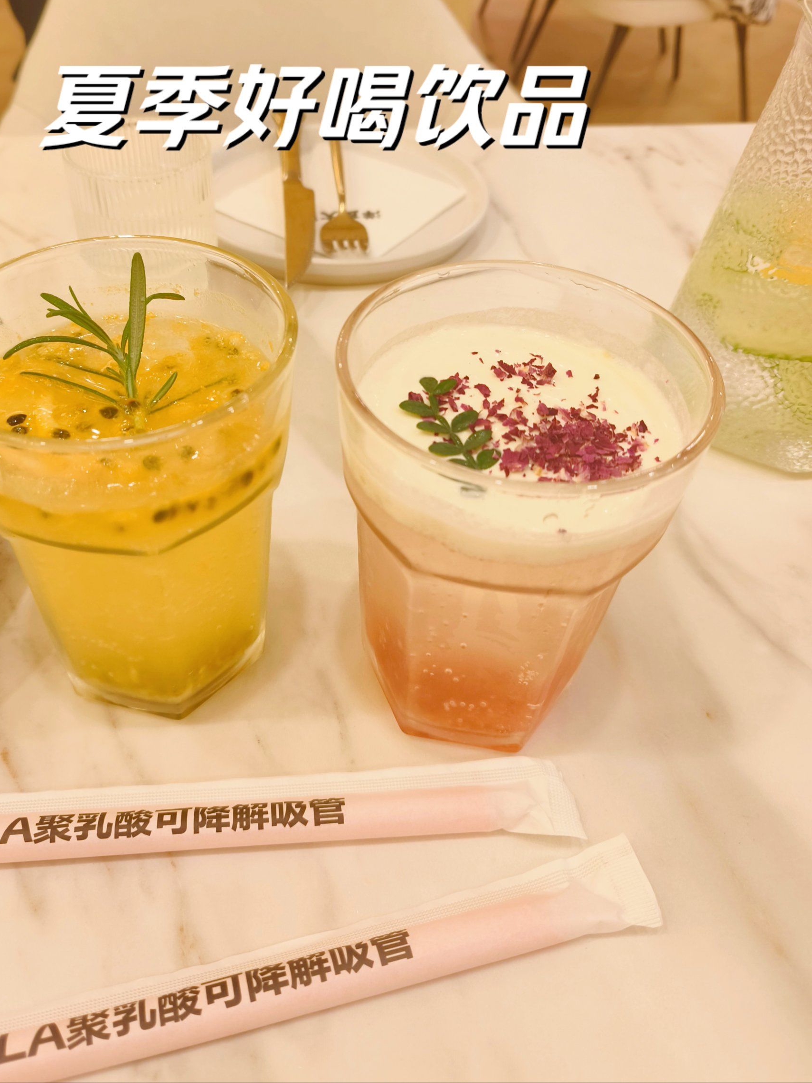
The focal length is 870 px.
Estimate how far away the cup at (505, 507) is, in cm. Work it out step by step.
Opposite edges: (516, 263), (516, 751)
Physical size ≈ 13.5 cm
Size in the image = 751 - 263 = 488 px
Distance = focal length · physical size / size in the image = 870 · 13.5 / 488 = 24.1 cm
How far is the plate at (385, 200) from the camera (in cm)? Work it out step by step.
Opposite edges: (214, 181), (485, 217)
Physical size ≈ 16.1 cm
Size in the image = √((485 - 214)² + (217 - 181)²) = 273 px
Distance = focal length · physical size / size in the image = 870 · 16.1 / 273 = 51.3 cm
